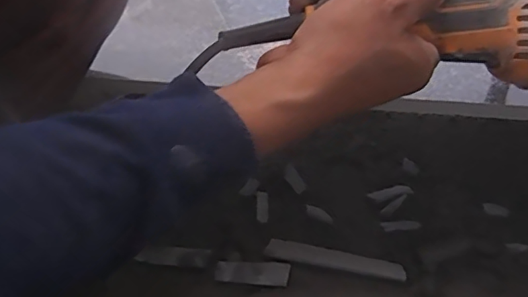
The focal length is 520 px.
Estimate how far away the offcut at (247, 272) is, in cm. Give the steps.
Opposite edges: (214, 270), (289, 275)
True size: about 8.0 cm
Size in pixels = sqrt((289 - 214)^2 + (275 - 270)^2) = 75 px
Depth = focal length * true size / size in pixels = 520 * 8.0 / 75 = 55.5 cm
